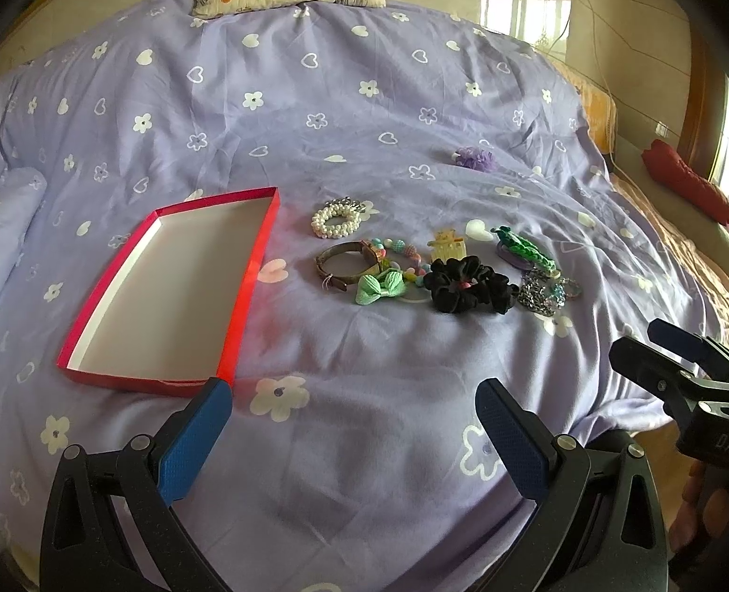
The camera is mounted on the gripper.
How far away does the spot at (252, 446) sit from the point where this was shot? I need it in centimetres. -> 14.2
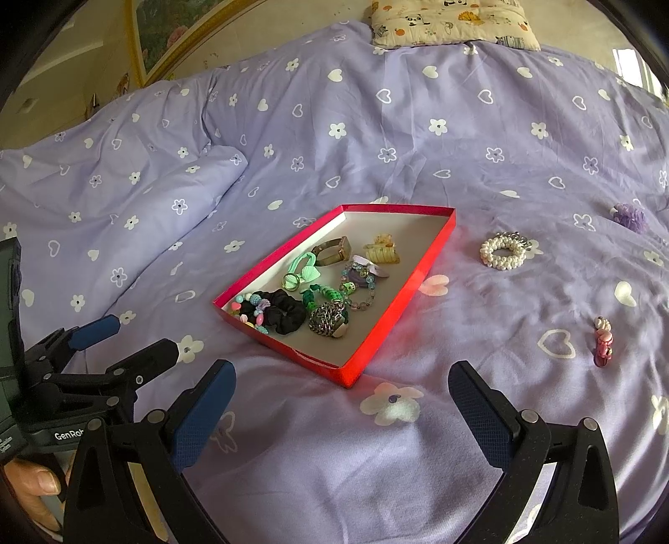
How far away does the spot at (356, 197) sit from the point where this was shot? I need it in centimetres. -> 49.6
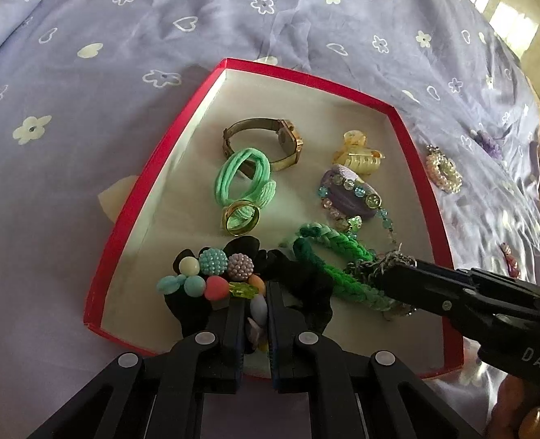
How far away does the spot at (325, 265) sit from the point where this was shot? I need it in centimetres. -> 14.6
